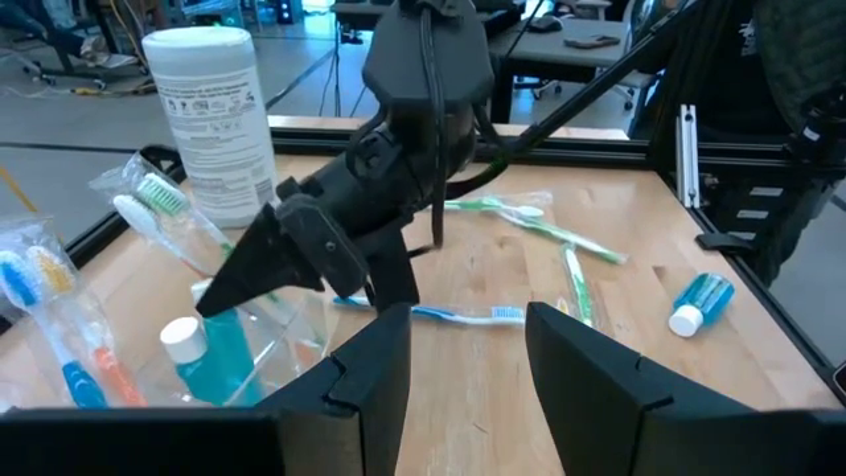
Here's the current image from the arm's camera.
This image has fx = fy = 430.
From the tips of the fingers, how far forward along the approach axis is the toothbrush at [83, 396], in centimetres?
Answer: About 7.4 centimetres, forward only.
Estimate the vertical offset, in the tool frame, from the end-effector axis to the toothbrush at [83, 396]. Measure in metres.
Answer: Go 0.088 metres down.
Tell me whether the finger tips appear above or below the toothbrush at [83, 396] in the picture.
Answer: In the picture, the finger tips are above the toothbrush at [83, 396].
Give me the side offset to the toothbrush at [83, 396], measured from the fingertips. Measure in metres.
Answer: Just about 0.180 metres to the left.
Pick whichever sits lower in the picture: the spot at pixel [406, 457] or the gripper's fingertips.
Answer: The spot at pixel [406, 457] is lower in the picture.
